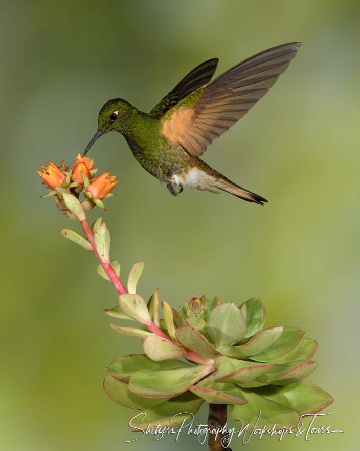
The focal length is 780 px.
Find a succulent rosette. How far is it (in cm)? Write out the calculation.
Position in the image: (211, 362)
Endpoints: (113, 328), (331, 396)
Apparent span = √((331 − 113)² + (396 − 328)²) = 228 px
Physical span ≈ 10.8 cm
Distance from the camera = focal length × physical span ÷ apparent span = 780 × 10.8 ÷ 228 = 36.9 cm
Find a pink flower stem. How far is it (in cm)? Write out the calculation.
Position in the image: (125, 291)
Endpoints: (81, 221), (204, 364)
Apparent span = √((204 − 81)² + (364 − 221)²) = 189 px
Physical span ≈ 9.0 cm
Distance from the camera = focal length × physical span ÷ apparent span = 780 × 9.0 ÷ 189 = 37.1 cm
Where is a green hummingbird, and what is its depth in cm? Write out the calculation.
Position in the image: (195, 120)
Endpoints: (83, 154), (299, 45)
Apparent span = √((299 − 83)² + (154 − 45)²) = 242 px
Physical span ≈ 14.0 cm
Distance from the camera = focal length × physical span ÷ apparent span = 780 × 14.0 ÷ 242 = 45.1 cm
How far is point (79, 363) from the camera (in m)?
0.58
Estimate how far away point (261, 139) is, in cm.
58.0
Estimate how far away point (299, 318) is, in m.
0.57
